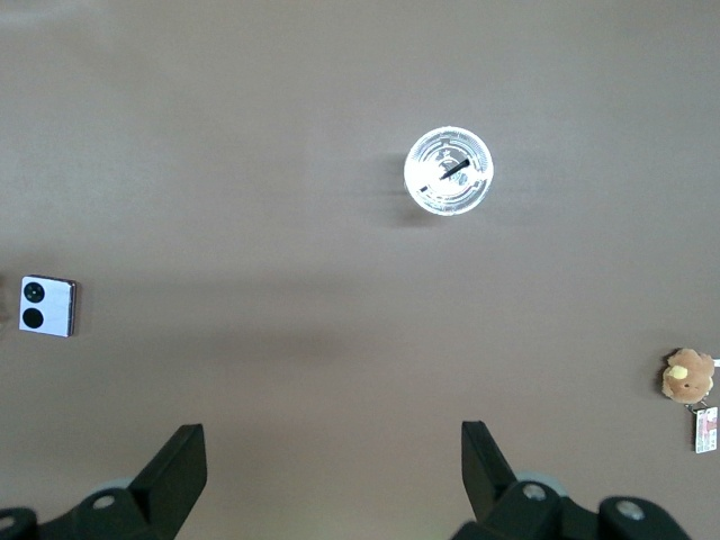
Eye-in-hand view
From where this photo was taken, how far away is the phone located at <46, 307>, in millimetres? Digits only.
651
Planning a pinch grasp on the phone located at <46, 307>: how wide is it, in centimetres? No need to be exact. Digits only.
9
